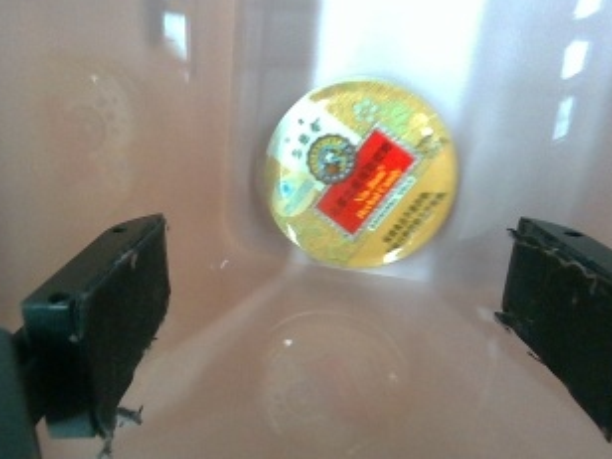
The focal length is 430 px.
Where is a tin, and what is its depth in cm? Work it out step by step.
Pixel: (360, 185)
Edge pixels: (267, 166), (454, 180)
Size in the image = √((454 - 267)² + (180 - 166)²) = 188 px
Physical size ≈ 6.7 cm
Depth = focal length × physical size / size in the image = 430 × 6.7 / 188 = 15.3 cm
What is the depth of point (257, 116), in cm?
18.1
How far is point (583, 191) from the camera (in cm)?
16.8
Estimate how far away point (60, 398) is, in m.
0.066
